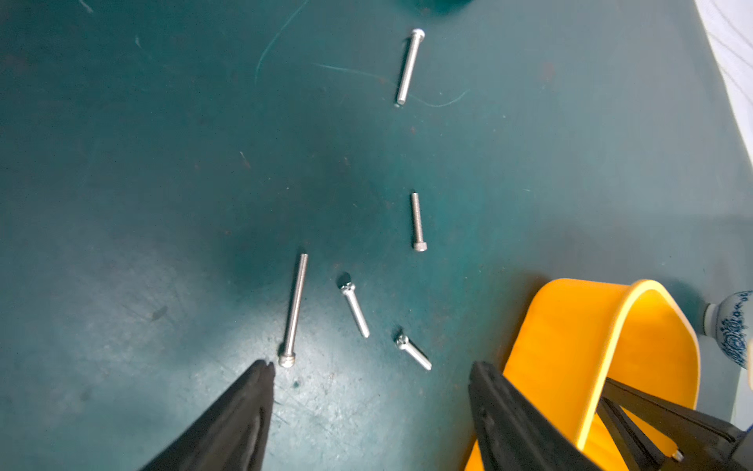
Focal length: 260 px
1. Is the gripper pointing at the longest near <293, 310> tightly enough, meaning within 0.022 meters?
No
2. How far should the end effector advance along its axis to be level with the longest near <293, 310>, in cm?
About 4.2 centimeters
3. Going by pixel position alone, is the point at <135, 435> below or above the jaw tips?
Below
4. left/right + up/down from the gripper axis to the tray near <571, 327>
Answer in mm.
136 millimeters to the right, then 50 millimeters down
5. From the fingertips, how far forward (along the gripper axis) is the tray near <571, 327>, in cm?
About 7.0 centimeters
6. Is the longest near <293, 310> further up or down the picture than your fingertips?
Up
